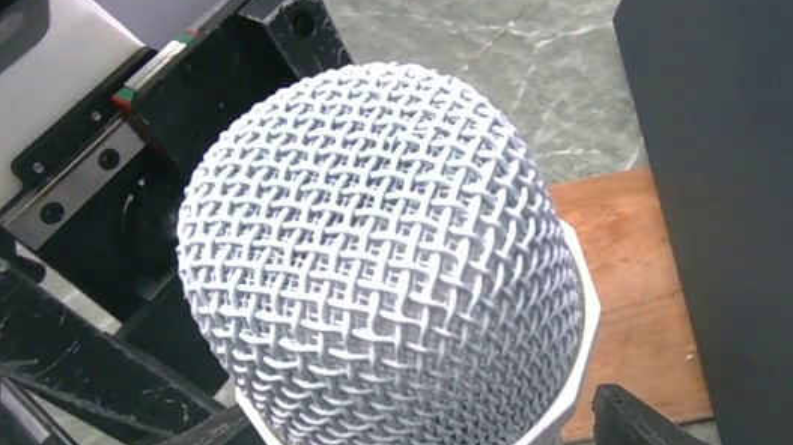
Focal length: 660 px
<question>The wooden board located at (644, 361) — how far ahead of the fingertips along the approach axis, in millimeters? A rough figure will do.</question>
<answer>213 mm from the fingertips.</answer>
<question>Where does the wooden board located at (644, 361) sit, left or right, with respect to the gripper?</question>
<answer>Going by the photo, right.</answer>
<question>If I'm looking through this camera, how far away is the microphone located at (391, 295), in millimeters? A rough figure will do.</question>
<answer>About 69 mm.</answer>
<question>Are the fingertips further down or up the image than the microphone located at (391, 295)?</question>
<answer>The fingertips are further down in the image.</answer>
